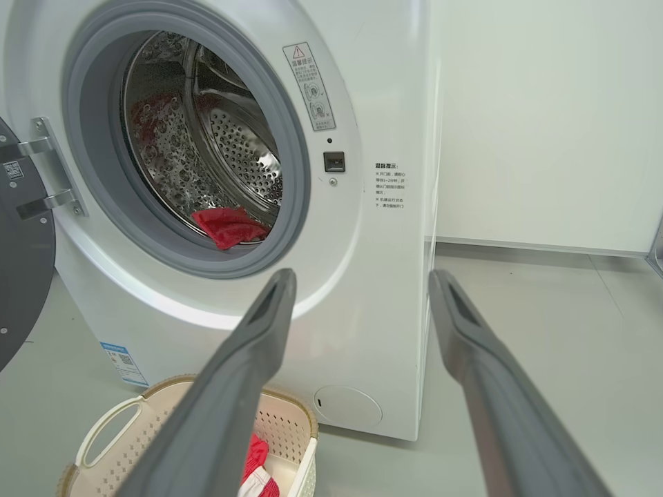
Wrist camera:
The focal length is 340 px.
Is the point at (642, 290) further back in the scene than the point at (309, 163)?
A) No
B) Yes
B

How far does the point at (597, 294) lie from the point of view of this shot?
A) 20 inches
B) 8 inches
C) 13 inches
D) 32 inches
D

If you measured from the camera, would the point at (43, 59) or the point at (472, 89) be closer?
A) the point at (43, 59)
B) the point at (472, 89)
A

For the point at (130, 27) and the point at (210, 279), whose distance to the camera is larger?
A) the point at (130, 27)
B) the point at (210, 279)
B

The point at (130, 27) is how far from the point at (210, 279)?
A) 8 inches
B) 12 inches
B

